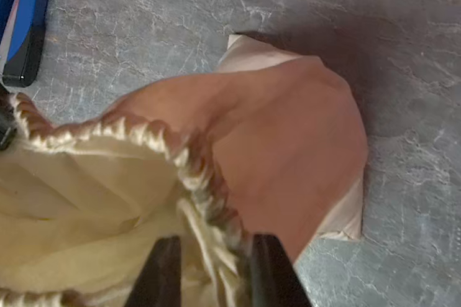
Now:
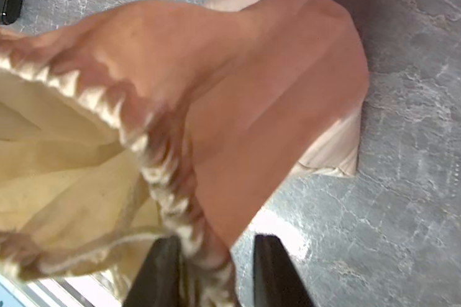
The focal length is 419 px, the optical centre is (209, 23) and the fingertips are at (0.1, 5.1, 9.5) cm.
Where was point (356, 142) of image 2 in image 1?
[360, 205]
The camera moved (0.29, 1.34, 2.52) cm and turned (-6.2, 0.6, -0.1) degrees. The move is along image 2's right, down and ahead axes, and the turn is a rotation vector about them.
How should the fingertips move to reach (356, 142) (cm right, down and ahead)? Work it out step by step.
Match in image 1: (360, 205)
Lens distortion: small, but non-square pixels can throw off triangulation
Depth by eye ≈ 33.5 cm
Right of the camera ≈ 11.7 cm
Down from the camera ≈ 8.9 cm
Offset = (right, down, depth) - fingertips = (11.7, 8.9, 33.5) - (0.1, 5.1, 9.5) = (11.6, 3.8, 24.0) cm
Between the fingers? no
